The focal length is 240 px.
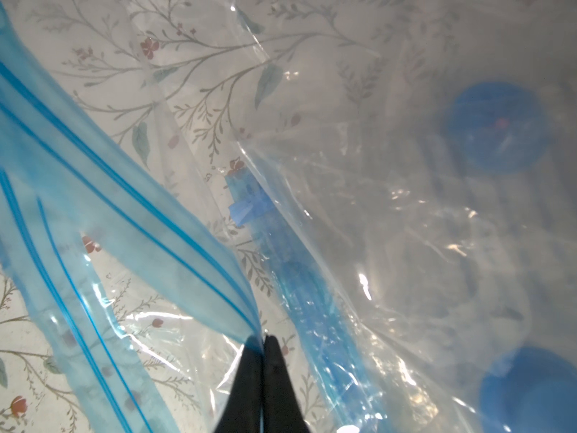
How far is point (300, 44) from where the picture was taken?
0.174 metres

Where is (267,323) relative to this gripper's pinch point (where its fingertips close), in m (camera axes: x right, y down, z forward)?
(-0.006, 0.014, 0.059)

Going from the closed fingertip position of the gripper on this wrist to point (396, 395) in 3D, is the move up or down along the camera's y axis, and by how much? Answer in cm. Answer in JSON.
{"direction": "down", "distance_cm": 5.0}

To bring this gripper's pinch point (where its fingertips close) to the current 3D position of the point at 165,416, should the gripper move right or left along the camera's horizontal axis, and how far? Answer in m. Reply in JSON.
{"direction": "left", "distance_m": 0.068}

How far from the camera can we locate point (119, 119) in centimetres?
16.2

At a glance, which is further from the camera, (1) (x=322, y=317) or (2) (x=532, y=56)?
(2) (x=532, y=56)

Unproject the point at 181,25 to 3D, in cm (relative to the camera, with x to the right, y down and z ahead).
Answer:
(-8.0, -13.2, 17.1)

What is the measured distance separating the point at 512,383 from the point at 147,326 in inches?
8.83

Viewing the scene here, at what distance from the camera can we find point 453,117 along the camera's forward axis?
17.3cm

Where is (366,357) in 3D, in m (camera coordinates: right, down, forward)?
(0.046, 0.079, 0.153)

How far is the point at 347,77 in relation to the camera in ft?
0.568

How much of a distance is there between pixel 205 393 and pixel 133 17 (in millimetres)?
252

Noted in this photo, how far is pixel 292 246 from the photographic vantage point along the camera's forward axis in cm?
16.0

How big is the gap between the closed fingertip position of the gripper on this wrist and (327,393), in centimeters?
8.0

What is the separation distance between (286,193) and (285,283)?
0.055 meters

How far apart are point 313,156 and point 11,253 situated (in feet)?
0.693

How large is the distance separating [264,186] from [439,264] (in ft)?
0.394

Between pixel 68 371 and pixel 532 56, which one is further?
pixel 532 56

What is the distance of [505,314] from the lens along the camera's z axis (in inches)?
6.34

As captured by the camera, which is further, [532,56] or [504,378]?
[532,56]

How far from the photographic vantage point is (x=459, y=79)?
17.6cm

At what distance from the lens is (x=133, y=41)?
16.8 centimetres

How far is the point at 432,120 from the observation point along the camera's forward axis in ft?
0.565

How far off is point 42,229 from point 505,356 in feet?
0.988

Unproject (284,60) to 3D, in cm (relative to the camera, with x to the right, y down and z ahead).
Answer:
(-0.3, -10.4, 17.2)
